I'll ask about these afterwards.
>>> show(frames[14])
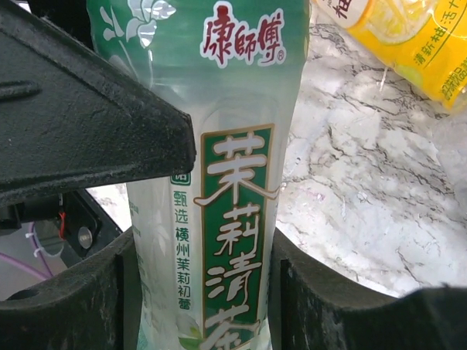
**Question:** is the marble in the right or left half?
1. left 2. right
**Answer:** 2

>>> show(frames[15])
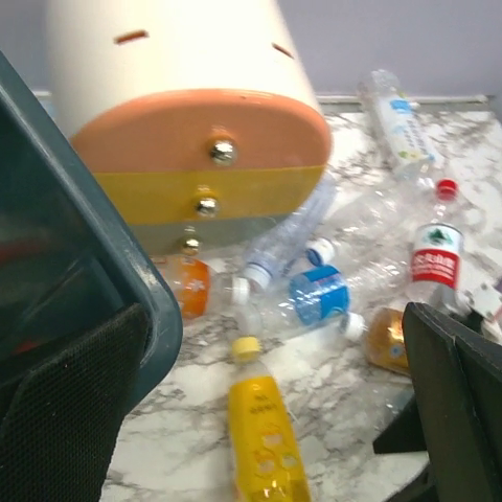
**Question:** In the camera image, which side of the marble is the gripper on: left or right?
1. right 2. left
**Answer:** 2

